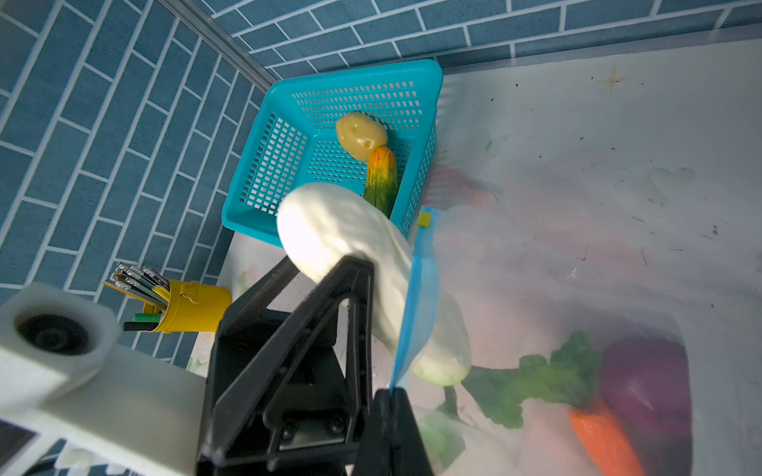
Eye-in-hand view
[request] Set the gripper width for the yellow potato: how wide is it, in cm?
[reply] The yellow potato: about 6.2 cm.
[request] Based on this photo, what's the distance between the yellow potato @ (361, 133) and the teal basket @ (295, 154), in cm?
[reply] roughly 20.3 cm
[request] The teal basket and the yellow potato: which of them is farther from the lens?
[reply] The teal basket, I'd say.
